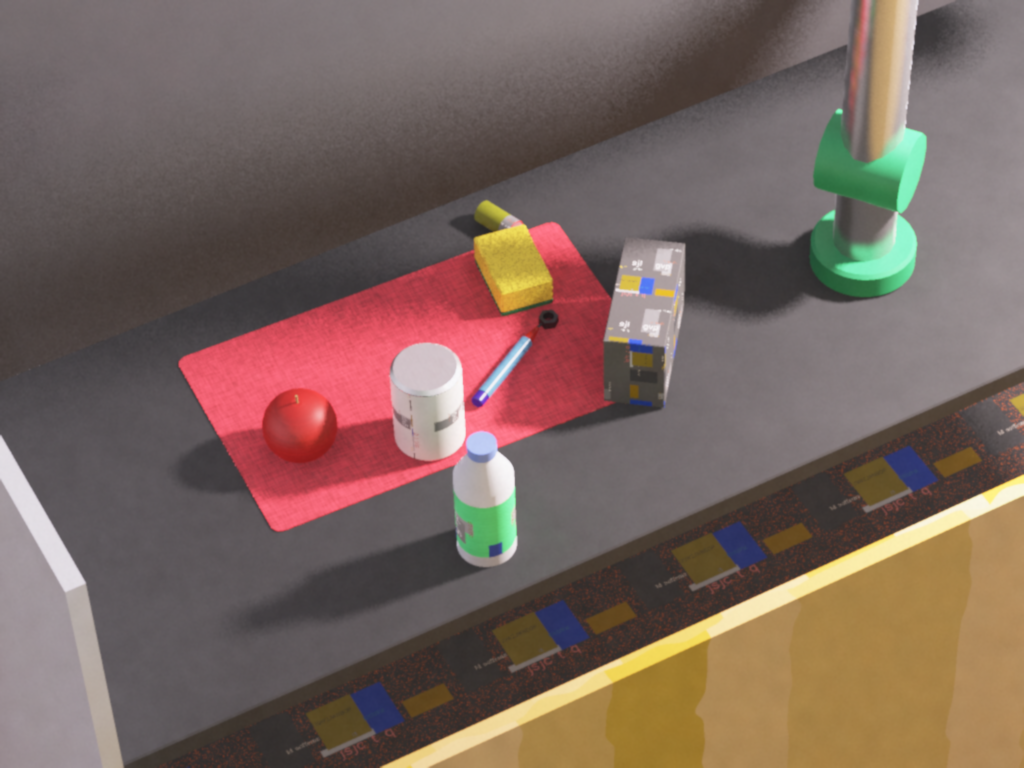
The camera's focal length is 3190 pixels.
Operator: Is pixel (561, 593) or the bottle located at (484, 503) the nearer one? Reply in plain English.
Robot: Looking at pixel (561, 593) and the bottle located at (484, 503), the camera sits closer to the bottle located at (484, 503).
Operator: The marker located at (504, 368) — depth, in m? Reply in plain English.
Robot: Along the camera's viewing axis, the marker located at (504, 368) is 3.41 m out.
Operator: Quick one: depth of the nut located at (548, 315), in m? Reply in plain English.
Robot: From the lens, the nut located at (548, 315) is about 3.47 m away.
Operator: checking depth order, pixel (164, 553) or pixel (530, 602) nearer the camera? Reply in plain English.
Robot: Of pixel (164, 553) and pixel (530, 602), the one in front from the camera's view is pixel (164, 553).
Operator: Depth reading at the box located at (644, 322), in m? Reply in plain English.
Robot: The distance from the camera to the box located at (644, 322) comes out to 3.33 m.
